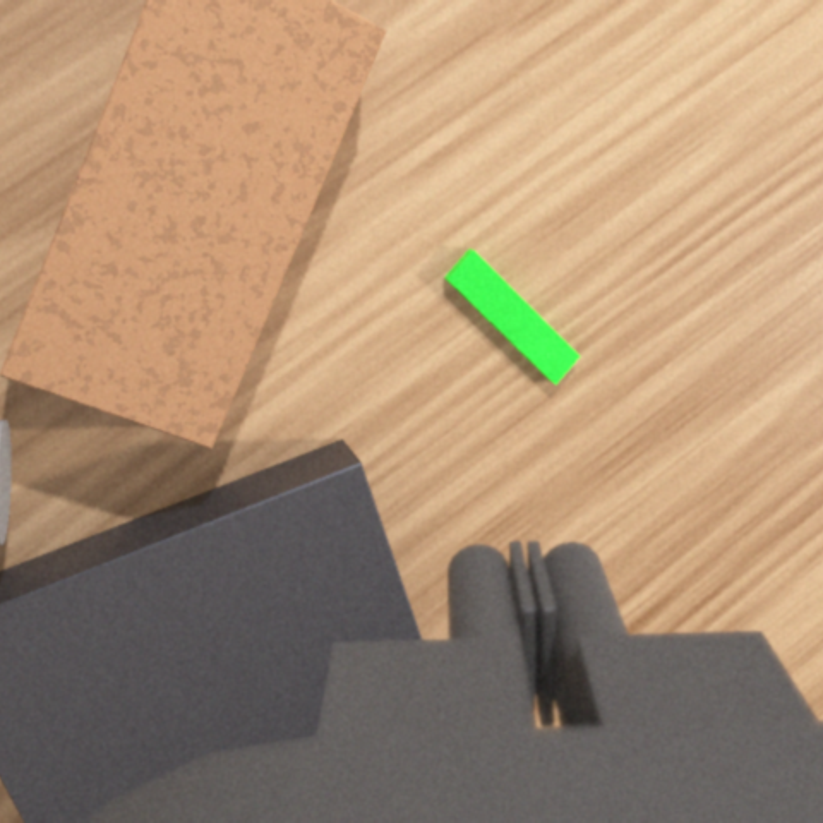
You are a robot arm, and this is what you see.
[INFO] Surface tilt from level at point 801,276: 0°
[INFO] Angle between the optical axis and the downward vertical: 21°
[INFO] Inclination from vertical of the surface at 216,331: 90°
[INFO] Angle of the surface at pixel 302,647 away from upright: 90°
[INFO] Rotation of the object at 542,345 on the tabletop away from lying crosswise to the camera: 43°
